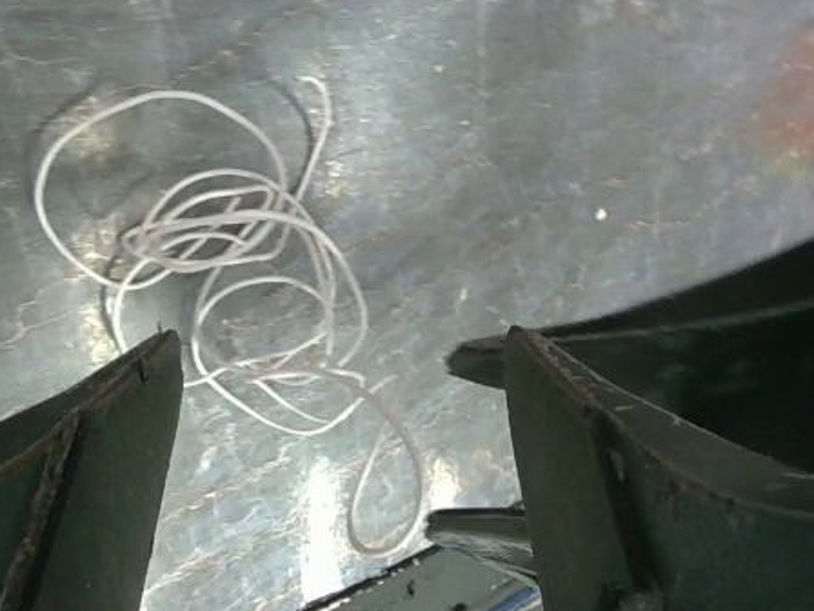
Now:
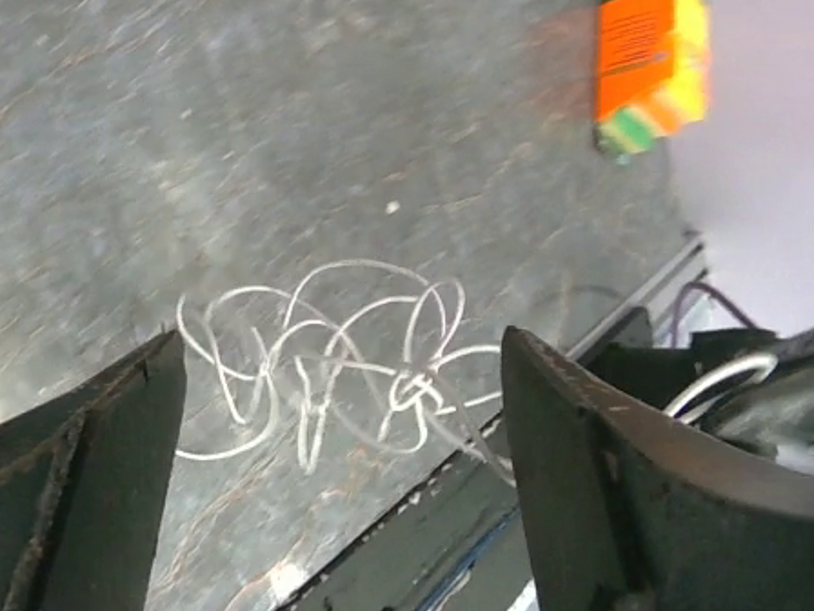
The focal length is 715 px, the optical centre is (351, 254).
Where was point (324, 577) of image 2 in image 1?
[416, 562]
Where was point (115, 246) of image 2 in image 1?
[332, 193]
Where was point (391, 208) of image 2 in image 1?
[600, 214]
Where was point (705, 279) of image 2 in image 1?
out of view
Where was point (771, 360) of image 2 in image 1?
out of view
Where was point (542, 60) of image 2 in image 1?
[802, 88]
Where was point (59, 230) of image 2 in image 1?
[286, 164]
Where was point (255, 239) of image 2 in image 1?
[462, 216]
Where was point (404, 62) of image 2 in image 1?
[665, 60]
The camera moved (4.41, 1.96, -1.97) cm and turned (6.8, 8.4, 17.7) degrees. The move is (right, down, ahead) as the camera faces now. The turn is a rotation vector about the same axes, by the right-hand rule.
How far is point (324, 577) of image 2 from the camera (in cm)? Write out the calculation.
Match in image 1: (416, 562)
Lens distortion: small
Without the rotation = (416, 562) rotated by (-6.8, -8.4, -17.7) degrees = (421, 642)
Parallax in x = 421 - 324 = 97 px
Pixels from centre = 421 - 351 = 70 px
Depth = (focal length * move right - pixels from centre * move ahead) / parallax = (715 * 4.41 - 70 * (-1.97)) / 97 = (3153.15 - (-137.9)) / 97 = 3291.05 / 97 = 33.9 cm
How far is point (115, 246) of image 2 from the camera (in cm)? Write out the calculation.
Match in image 1: (332, 193)
Lens distortion: small
Without the rotation = (332, 193) rotated by (-6.8, -8.4, -17.7) degrees = (223, 302)
Parallax in x = 223 - 115 = 108 px
Pixels from centre = 223 - 351 = -128 px
Depth = (focal length * move right - pixels from centre * move ahead) / parallax = (715 * 4.41 - (-128) * (-1.97)) / 108 = (3153.15 - 252.16) / 108 = 2900.99 / 108 = 26.9 cm
